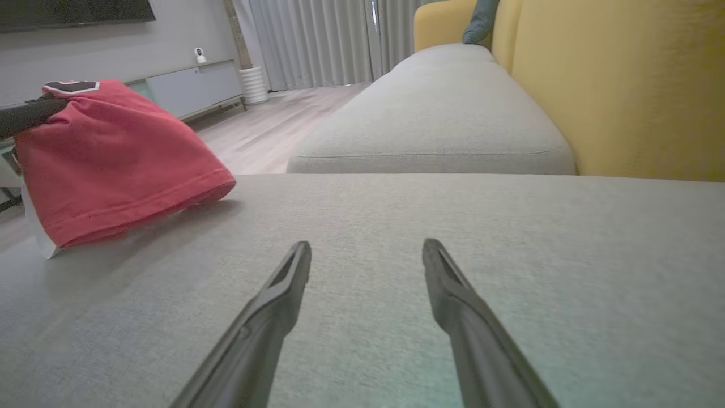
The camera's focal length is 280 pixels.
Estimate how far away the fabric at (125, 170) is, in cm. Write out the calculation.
Physical span: about 13.9 cm
Edges: (92, 81), (144, 222)
Span in pixels = sqrt((144 - 92)^2 + (222 - 81)^2) = 150 px
Depth = focal length * physical span / span in pixels = 280 * 13.9 / 150 = 25.9 cm
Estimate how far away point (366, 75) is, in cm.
344.7
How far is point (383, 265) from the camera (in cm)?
19.7
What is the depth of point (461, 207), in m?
0.250
